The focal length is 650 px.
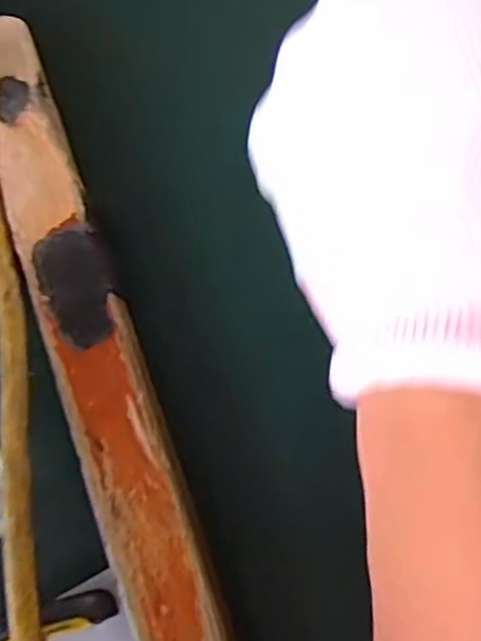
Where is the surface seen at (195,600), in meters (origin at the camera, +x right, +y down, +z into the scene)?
(-0.011, 0.085, 0.215)

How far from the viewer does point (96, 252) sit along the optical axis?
249 mm

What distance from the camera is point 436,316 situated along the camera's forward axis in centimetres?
11.4

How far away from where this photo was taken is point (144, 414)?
23.2 centimetres

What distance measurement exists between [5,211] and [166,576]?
0.466 feet

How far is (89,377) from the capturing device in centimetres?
23.7

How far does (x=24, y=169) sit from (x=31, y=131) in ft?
0.053

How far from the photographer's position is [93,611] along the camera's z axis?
0.738ft

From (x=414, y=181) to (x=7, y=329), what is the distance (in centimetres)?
16.8

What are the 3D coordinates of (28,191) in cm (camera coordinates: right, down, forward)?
(-7.5, -4.9, 25.7)

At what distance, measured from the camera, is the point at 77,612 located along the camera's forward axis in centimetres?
22.5

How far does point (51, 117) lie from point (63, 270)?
66 mm

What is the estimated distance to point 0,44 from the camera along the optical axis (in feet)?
0.913

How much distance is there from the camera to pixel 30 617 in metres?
0.215

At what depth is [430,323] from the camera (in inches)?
4.52

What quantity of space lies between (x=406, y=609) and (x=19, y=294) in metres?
0.175

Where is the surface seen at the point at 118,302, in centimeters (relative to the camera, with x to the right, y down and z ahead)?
(-4.1, -0.8, 24.4)
